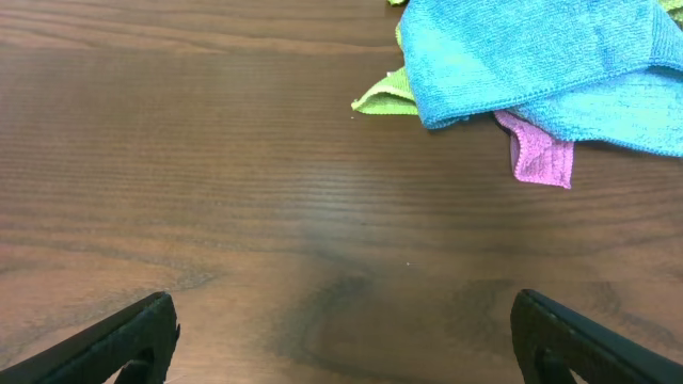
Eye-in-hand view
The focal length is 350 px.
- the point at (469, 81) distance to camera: 0.22 meters.
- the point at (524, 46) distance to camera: 0.21 meters.
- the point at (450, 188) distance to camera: 0.22 meters.
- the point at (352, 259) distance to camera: 0.19 meters.
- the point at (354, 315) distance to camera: 0.18 meters.
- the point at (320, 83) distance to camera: 0.26 meters.
